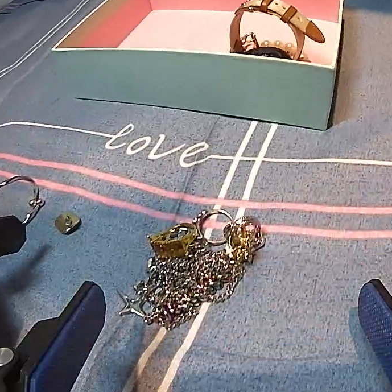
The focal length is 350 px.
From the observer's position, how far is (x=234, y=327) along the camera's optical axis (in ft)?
0.47

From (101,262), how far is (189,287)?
1.98 inches

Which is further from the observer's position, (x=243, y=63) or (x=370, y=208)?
(x=243, y=63)

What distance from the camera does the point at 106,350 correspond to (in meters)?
0.14

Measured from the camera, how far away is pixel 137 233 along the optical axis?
0.19 m

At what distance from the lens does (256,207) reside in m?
0.18

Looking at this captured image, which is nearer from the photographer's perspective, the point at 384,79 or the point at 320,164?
the point at 320,164

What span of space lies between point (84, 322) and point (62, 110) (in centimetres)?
20.8

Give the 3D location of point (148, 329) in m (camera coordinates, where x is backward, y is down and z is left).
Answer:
(-0.149, 0.060, 0.022)

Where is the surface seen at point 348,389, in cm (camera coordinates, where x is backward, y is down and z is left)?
(-11.1, 7.6, -5.7)

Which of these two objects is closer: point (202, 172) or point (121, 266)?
point (121, 266)

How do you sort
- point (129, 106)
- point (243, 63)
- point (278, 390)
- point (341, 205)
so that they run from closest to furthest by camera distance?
point (278, 390), point (341, 205), point (243, 63), point (129, 106)

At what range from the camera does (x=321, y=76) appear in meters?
0.17

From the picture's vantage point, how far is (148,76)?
0.22m

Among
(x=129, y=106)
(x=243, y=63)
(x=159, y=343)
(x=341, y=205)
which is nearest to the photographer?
(x=159, y=343)

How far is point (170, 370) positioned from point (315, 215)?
0.10m

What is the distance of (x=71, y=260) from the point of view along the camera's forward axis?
0.585 ft

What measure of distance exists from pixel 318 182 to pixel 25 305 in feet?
0.56

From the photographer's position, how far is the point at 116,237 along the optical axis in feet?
0.61

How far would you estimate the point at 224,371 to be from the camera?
0.422 ft

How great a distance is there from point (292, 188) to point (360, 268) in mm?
57

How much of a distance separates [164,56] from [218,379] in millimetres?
178

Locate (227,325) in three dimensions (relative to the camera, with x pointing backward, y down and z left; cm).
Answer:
(-14.4, 5.6, -1.3)
